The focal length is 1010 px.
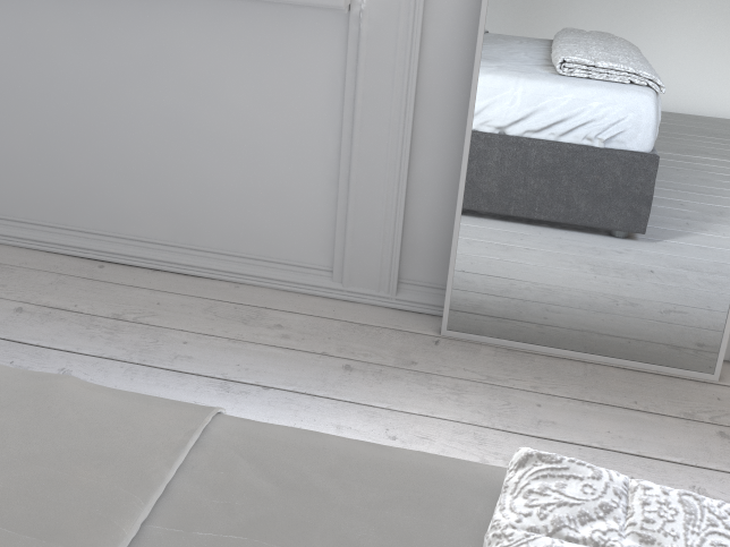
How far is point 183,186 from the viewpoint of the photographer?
8.72 ft

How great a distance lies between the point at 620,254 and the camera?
2.37 metres

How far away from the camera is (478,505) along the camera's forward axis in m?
1.15

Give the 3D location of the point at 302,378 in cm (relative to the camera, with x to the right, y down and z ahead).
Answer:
(-14, 24, 232)

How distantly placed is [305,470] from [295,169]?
1.48m

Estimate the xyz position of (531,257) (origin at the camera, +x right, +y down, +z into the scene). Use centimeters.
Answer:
(40, -4, 242)

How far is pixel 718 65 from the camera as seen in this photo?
217 cm

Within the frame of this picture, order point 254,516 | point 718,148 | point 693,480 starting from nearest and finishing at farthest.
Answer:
point 254,516 < point 693,480 < point 718,148

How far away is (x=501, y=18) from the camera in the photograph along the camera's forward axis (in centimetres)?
222

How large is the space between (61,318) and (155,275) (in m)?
0.32

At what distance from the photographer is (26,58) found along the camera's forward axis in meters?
2.59

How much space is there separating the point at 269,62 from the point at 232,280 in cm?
61

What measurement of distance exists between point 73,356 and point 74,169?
612mm

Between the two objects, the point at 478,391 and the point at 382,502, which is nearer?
the point at 382,502

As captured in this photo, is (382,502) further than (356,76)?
No

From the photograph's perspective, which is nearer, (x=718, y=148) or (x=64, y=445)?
(x=64, y=445)

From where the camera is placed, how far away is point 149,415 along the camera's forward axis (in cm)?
124

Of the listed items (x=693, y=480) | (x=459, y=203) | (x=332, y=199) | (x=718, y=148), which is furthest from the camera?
(x=332, y=199)

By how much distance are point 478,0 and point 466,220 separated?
515 millimetres

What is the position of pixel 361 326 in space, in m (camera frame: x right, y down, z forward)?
(-0.01, 0.13, 2.55)

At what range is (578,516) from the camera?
105 centimetres

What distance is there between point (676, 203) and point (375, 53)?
77cm

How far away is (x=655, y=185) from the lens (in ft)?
7.54
